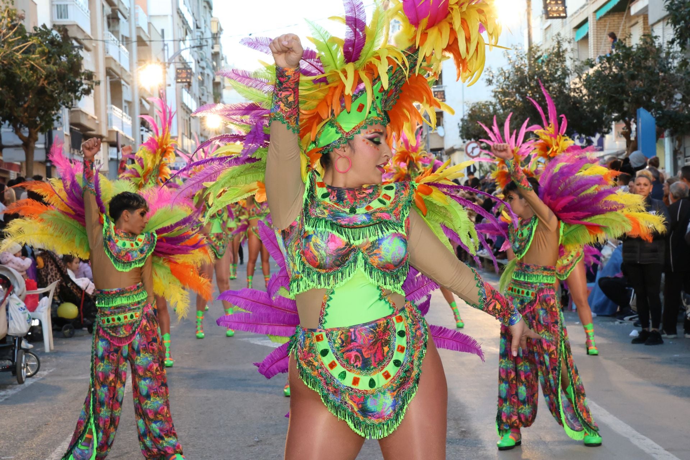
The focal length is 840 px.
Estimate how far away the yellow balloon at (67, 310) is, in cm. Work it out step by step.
Edge pixels: (56, 311), (78, 311)
Physical size ~ 30.0 cm
Size in pixels = 78 - 56 = 22 px
Distance from the camera = focal length * physical size / size in pixels = 840 * 30.0 / 22 = 1145.5 cm
